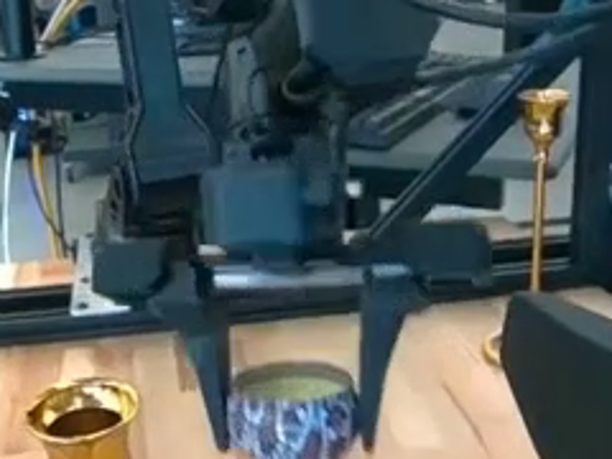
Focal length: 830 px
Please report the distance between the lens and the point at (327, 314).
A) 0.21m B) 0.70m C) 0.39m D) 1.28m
B)
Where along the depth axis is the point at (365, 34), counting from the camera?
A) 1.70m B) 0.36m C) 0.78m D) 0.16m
B)
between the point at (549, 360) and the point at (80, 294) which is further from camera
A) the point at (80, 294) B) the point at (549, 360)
A)
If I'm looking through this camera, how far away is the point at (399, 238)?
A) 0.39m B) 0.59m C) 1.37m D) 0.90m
A)
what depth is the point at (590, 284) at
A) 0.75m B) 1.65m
A)
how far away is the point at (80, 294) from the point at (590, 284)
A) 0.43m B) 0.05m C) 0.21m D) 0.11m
A)
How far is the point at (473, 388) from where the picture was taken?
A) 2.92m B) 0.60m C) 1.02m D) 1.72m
B)
